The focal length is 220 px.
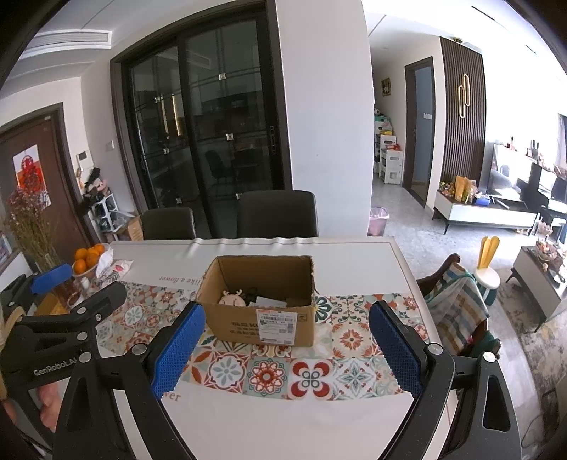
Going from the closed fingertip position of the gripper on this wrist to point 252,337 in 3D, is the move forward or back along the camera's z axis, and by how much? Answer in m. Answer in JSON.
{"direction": "forward", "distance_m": 0.319}

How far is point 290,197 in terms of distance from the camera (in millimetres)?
968

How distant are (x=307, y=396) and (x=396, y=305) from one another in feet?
1.099

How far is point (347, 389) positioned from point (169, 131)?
2.085 meters

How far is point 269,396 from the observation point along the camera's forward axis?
1.179ft

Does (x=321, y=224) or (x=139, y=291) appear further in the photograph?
(x=321, y=224)

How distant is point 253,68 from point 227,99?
314mm

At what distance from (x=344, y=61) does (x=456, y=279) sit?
55.84 inches

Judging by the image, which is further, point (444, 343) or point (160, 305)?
point (160, 305)

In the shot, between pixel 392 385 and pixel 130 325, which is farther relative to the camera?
pixel 130 325

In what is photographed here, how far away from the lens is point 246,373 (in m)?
0.407

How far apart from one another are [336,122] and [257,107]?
0.585 metres

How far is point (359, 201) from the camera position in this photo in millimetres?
1596

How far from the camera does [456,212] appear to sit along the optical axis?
1.848 m

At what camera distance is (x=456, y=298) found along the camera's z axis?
466 mm

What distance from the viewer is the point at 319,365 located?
0.412 meters

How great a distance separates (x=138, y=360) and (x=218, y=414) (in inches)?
15.64

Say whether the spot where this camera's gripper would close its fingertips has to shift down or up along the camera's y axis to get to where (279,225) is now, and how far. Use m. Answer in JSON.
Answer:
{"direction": "up", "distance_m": 0.119}

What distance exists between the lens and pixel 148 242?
92.2 cm

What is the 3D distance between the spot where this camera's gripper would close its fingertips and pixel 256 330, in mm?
337

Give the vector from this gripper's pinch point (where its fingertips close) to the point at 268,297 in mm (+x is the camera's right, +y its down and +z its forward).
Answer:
(-50, 107, 442)

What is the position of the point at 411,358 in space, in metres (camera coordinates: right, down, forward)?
(0.051, 0.047, 0.070)

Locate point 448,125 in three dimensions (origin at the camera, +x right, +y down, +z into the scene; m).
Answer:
(1.812, -1.330, 1.676)

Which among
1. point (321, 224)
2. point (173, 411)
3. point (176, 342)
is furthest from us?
point (321, 224)

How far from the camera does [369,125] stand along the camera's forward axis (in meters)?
1.265

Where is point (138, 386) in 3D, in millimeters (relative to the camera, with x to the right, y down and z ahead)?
(-53, 51, 52)

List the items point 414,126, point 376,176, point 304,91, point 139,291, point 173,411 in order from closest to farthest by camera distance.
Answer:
point 173,411, point 139,291, point 304,91, point 414,126, point 376,176
